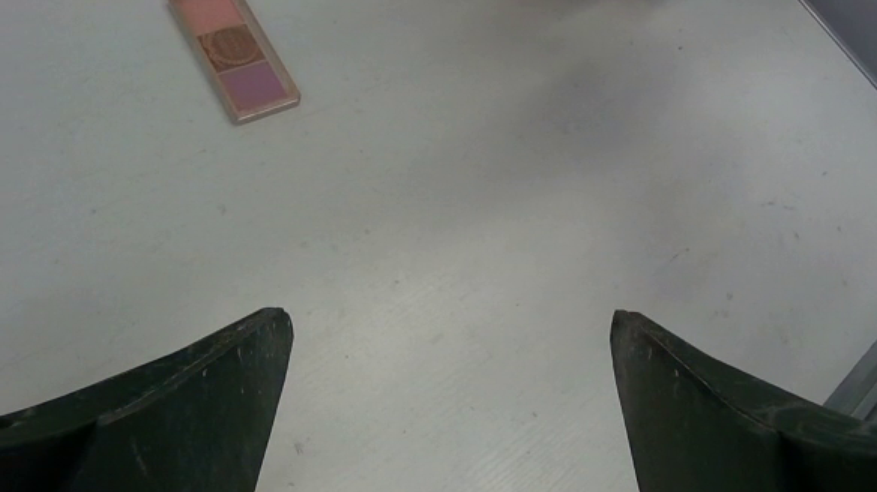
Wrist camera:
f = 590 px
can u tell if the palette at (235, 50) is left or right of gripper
Hmm, left.
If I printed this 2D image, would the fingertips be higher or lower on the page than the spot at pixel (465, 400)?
The fingertips are higher in the 2D image.
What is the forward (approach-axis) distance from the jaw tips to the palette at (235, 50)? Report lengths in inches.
About 10.8 inches along the axis.
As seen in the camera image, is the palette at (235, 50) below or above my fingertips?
In the camera image, the palette at (235, 50) is above the fingertips.
